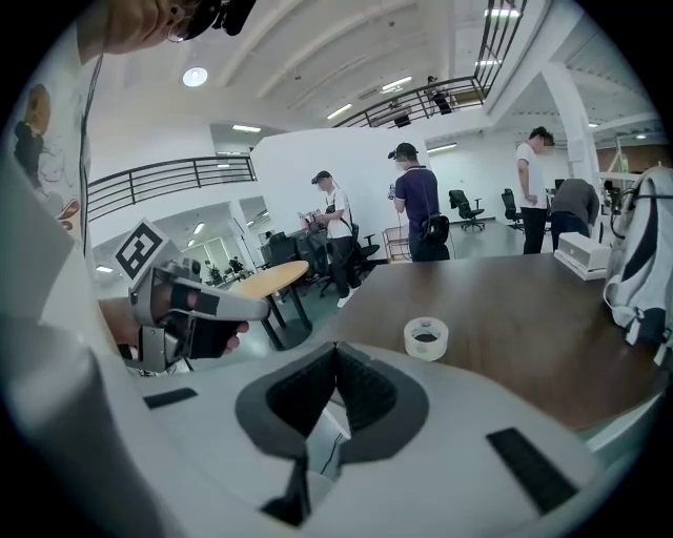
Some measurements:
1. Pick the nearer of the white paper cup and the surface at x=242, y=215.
can't see any white paper cup
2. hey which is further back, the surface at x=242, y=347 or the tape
the surface at x=242, y=347
